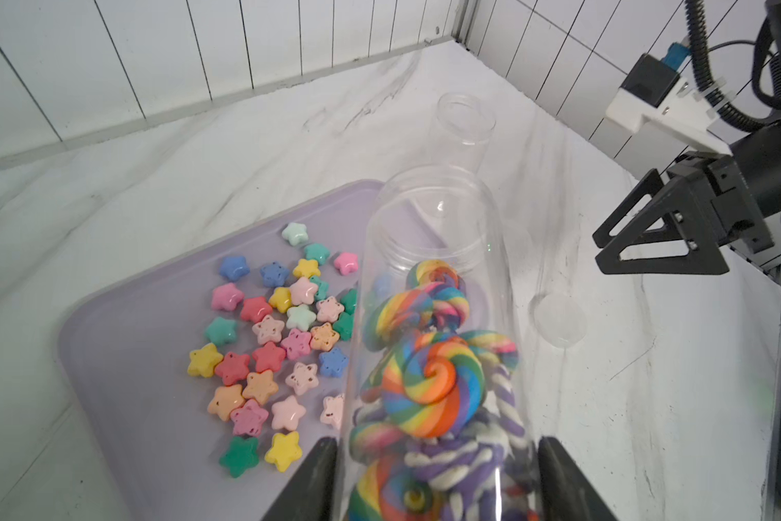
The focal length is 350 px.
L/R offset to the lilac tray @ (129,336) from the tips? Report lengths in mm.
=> 224 millimetres to the left
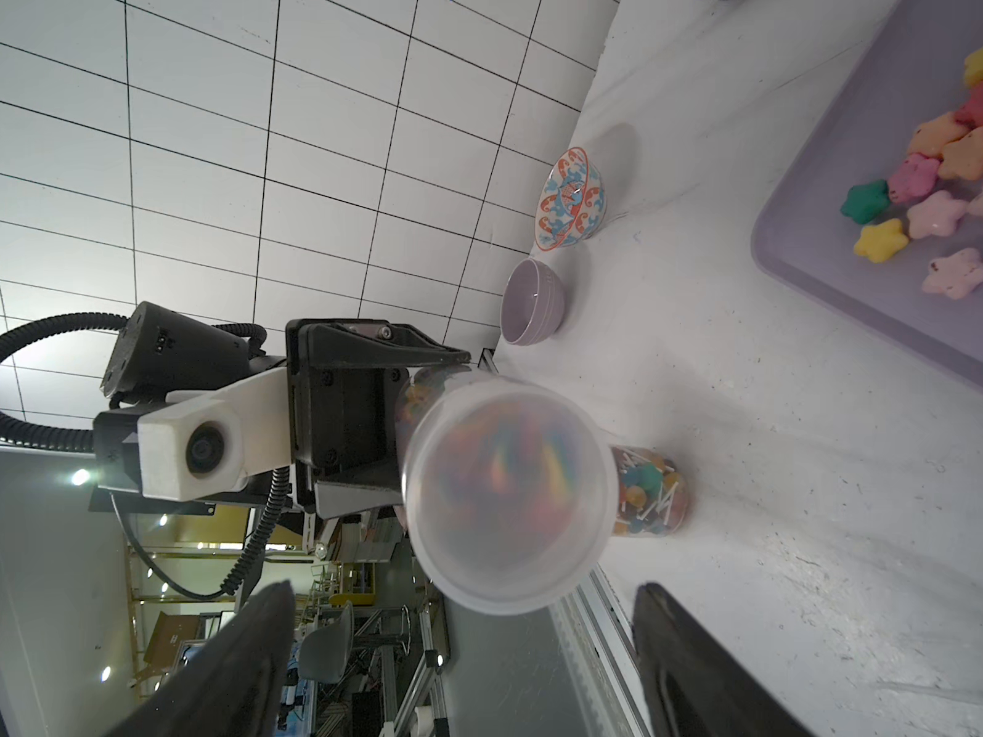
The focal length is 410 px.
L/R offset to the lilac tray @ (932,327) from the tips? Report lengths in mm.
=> 258 millimetres to the right
